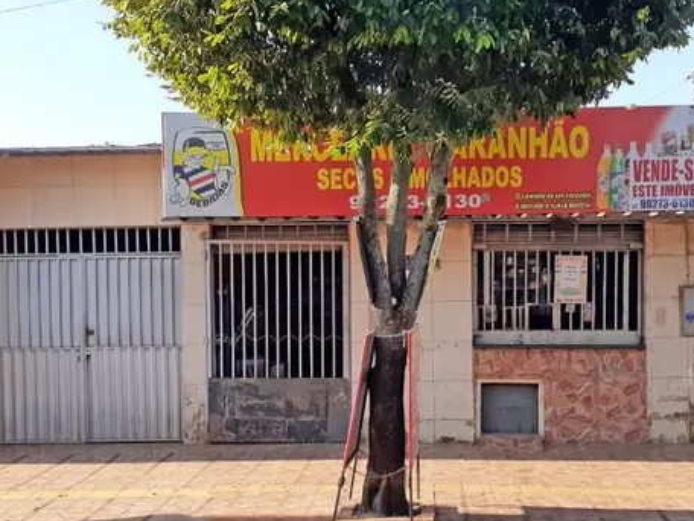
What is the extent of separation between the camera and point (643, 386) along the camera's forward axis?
894 cm

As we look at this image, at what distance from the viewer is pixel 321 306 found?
9474mm

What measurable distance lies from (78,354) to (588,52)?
6.47 metres

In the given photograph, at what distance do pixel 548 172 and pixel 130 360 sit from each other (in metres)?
4.86

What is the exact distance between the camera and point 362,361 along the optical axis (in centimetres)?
619

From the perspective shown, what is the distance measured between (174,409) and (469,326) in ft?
10.8

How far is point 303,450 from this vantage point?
906 centimetres

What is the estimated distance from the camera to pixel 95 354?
9.77 m

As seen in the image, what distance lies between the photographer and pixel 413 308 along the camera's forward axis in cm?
626

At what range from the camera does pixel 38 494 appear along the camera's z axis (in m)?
7.59

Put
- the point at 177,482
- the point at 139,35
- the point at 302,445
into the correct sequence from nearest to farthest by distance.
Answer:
the point at 139,35 → the point at 177,482 → the point at 302,445

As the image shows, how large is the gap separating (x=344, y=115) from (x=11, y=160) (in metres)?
5.30

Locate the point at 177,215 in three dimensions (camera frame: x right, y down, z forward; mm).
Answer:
(-1661, -433, 8933)

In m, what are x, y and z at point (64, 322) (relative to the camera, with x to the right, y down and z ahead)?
(-3.05, 0.68, 9.86)

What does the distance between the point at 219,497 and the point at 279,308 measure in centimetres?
272

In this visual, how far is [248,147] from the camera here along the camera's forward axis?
8.90 m

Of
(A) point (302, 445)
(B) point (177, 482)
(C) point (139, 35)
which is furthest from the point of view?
(A) point (302, 445)

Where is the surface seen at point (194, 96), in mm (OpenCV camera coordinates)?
(-1070, -1147, 6438)

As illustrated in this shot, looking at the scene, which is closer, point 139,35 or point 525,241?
point 139,35

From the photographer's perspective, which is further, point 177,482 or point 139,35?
point 177,482

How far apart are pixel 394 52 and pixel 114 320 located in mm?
5316

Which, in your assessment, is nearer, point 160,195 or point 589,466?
point 589,466

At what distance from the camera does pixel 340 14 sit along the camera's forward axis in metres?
5.60
